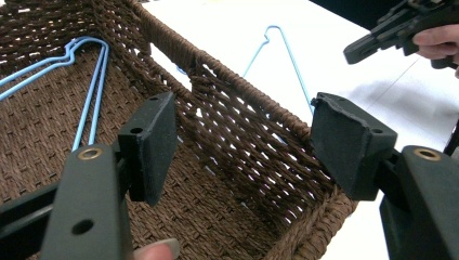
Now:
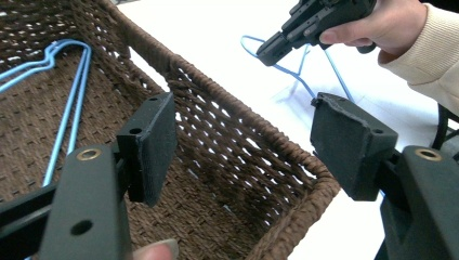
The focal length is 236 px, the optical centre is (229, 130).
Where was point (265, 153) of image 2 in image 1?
[292, 148]
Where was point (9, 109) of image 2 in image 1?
[30, 103]
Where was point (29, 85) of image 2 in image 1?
[49, 80]
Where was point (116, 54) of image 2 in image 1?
[136, 51]
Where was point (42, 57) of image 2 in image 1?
[62, 54]
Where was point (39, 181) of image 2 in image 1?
[60, 173]
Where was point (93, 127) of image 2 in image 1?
[112, 122]
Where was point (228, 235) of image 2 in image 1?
[247, 232]
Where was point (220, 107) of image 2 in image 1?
[245, 103]
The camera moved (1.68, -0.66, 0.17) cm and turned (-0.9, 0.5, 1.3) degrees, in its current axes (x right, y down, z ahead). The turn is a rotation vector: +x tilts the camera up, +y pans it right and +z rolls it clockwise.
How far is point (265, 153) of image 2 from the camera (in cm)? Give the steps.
Match in image 1: (292, 148)
Lens distortion: small
Corrected for the turn = (292, 148) rotated by (0.9, -0.5, -1.3) degrees = (290, 143)
Disparity in x = 290 − 265 = 25 px
Pixels from centre = 290 − 229 = 61 px
Depth = (focal length × move right − pixels from centre × move ahead) / disparity = (236 × 1.68 − 61 × 0.17) / 25 = (396.48 − 10.37) / 25 = 386.11 / 25 = 15.4 cm
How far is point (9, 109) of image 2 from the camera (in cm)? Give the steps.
Match in image 1: (30, 103)
Lens distortion: small
Corrected for the turn = (30, 103) rotated by (0.9, -0.5, -1.3) degrees = (25, 104)
Disparity in x = 25 − 9 = 16 px
Pixels from centre = 25 − 229 = -204 px
Depth = (focal length × move right − pixels from centre × move ahead) / disparity = (236 × 1.68 − (-204) × 0.17) / 16 = (396.48 − (-34.68)) / 16 = 431.16 / 16 = 26.9 cm
